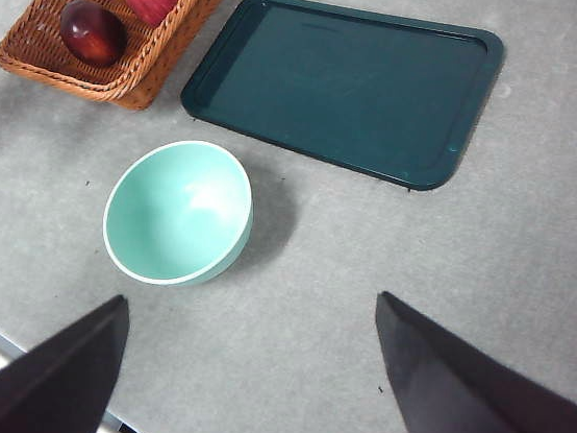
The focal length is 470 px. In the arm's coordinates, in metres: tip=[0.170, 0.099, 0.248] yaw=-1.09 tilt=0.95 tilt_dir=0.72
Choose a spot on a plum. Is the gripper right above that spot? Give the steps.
Plum: at (93, 32)
Where the gripper would land: (357, 413)
Error right in the picture ~ -0.221 m
Error up in the picture ~ 0.353 m
Picture right, in the arm's axes = (cos(yaw), sin(yaw)) = (cos(-1.09), sin(-1.09)) = (0.462, -0.887)
Picture up, in the arm's axes = (-sin(yaw), cos(yaw)) = (0.887, 0.462)
Move = error right * picture right + error up * picture up = -0.221 * (0.462, -0.887) + 0.353 * (0.887, 0.462) = (0.211, 0.359) m
Target = tip + move = (0.170, 0.099) + (0.211, 0.359) = (0.381, 0.458) m
Distance to move = sqrt(0.211**2 + 0.359**2) = 0.416 m
Lined up (within 0.02 m)? 0.416 >= 0.02, so no
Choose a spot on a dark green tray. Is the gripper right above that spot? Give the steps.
Dark green tray: at (343, 83)
Where the gripper would land: (357, 413)
Error right in the picture ~ 0.019 m, after correcting for the viewing angle (in raw pixels, the point is left of the landing spot)
Error up in the picture ~ 0.274 m
Picture right, in the arm's axes = (cos(yaw), sin(yaw)) = (cos(-1.09), sin(-1.09)) = (0.462, -0.887)
Picture up, in the arm's axes = (-sin(yaw), cos(yaw)) = (0.887, 0.462)
Move = error right * picture right + error up * picture up = 0.019 * (0.462, -0.887) + 0.274 * (0.887, 0.462) = (0.252, 0.110) m
Target = tip + move = (0.170, 0.099) + (0.252, 0.110) = (0.422, 0.209) m
Distance to move = sqrt(0.252**2 + 0.110**2) = 0.275 m
Lined up (within 0.02 m)? 0.275 >= 0.02, so no
